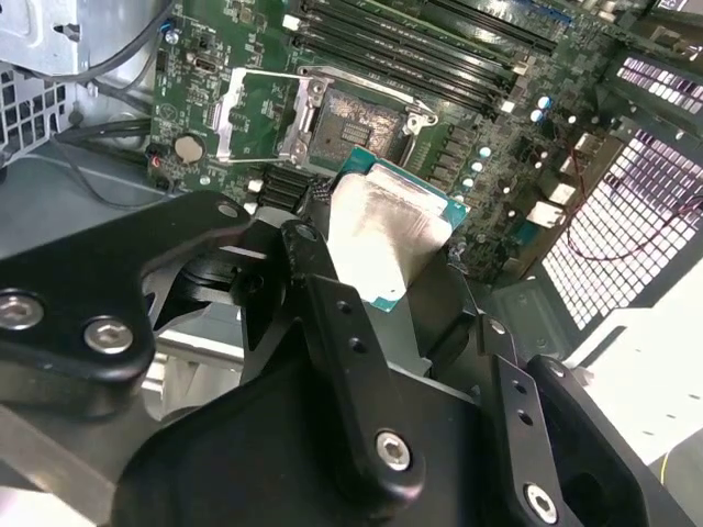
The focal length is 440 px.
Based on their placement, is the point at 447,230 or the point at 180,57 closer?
the point at 447,230

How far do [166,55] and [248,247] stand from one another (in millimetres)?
245

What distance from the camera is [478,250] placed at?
372 millimetres

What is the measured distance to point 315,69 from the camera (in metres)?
0.289

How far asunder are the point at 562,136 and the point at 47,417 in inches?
13.23

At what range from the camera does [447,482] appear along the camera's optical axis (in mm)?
69

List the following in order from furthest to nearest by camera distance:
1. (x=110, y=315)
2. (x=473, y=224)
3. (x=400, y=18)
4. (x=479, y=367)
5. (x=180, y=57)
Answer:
(x=473, y=224)
(x=180, y=57)
(x=400, y=18)
(x=479, y=367)
(x=110, y=315)

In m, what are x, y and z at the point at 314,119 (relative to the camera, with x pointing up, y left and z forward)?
(0.100, 0.024, 0.307)

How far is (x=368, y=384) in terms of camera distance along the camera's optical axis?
0.070 metres

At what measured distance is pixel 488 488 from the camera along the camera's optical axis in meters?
0.070

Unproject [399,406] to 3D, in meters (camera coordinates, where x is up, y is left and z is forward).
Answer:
(-0.023, -0.008, 0.069)

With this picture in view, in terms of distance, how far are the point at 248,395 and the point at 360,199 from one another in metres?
0.085

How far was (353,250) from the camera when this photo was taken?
5.87 inches

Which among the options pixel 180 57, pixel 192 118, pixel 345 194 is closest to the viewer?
pixel 345 194

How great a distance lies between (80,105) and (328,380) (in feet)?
1.152

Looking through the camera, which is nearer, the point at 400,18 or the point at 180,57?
the point at 400,18

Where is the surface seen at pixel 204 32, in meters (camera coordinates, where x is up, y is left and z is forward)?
(0.148, 0.093, 0.279)

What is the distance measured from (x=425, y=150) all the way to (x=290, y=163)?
3.98 inches

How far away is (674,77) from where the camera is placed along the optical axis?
22.6cm

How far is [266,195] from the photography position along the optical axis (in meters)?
0.342

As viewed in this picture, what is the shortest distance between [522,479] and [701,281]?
0.198 m

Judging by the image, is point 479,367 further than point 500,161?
No

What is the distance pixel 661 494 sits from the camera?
84 millimetres
